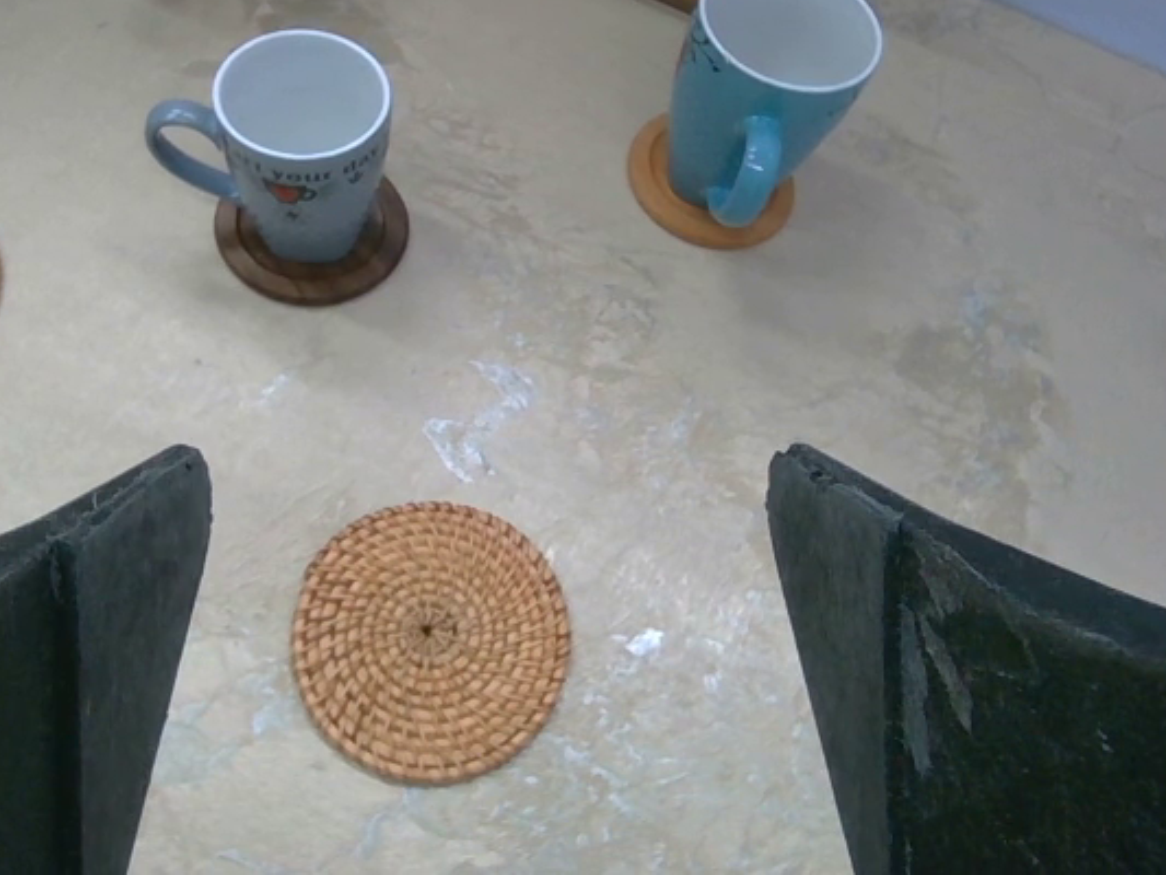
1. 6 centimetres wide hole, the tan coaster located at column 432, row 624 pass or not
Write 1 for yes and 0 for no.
0
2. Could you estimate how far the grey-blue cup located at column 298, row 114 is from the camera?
Its depth is about 40 centimetres.
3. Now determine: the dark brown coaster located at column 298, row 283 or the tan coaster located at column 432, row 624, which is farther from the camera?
Farther: the dark brown coaster
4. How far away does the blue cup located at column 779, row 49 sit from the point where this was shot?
Its depth is about 44 centimetres.
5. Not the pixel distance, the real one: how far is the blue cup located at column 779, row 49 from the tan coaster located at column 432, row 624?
Close to 30 centimetres.
